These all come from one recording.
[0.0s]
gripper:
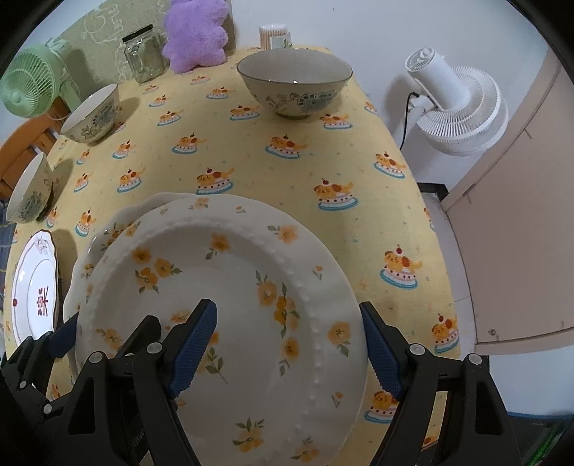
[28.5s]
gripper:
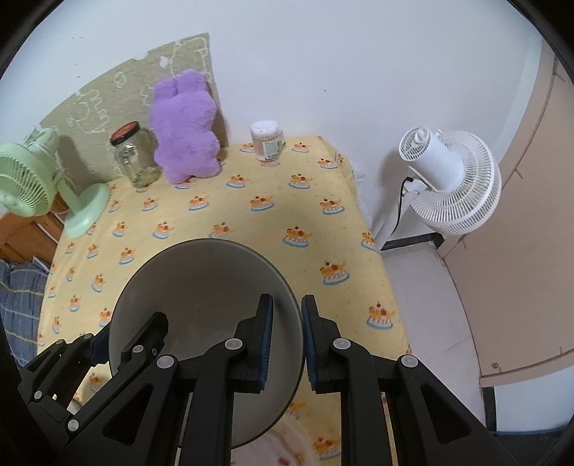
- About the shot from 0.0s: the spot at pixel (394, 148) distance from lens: 224 mm
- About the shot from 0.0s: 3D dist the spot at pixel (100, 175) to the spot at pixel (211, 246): 238 mm
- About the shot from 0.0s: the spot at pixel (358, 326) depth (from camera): 98 mm
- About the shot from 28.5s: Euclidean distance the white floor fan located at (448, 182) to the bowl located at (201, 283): 532 mm
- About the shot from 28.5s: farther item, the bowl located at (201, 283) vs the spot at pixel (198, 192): the spot at pixel (198, 192)
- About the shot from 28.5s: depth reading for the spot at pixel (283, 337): 107 mm
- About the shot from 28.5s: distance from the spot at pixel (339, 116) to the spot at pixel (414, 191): 260 mm
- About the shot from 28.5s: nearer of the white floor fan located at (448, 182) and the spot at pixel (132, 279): the spot at pixel (132, 279)
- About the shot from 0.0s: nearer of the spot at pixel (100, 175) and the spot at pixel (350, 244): the spot at pixel (350, 244)
